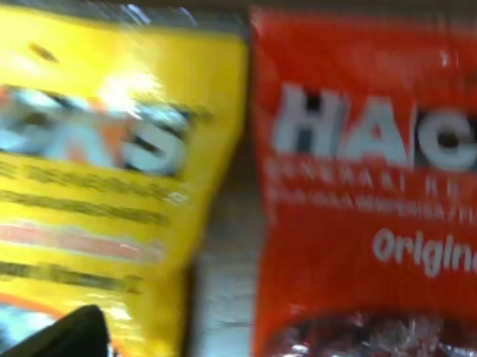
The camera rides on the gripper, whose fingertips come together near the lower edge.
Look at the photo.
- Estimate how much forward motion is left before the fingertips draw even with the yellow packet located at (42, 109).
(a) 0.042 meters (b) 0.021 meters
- (a) 0.042 meters
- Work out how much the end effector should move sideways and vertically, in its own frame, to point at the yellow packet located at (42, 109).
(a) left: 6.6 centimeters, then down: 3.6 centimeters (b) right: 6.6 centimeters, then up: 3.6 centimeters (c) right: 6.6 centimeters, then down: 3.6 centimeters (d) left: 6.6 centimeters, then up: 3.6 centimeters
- (d) left: 6.6 centimeters, then up: 3.6 centimeters
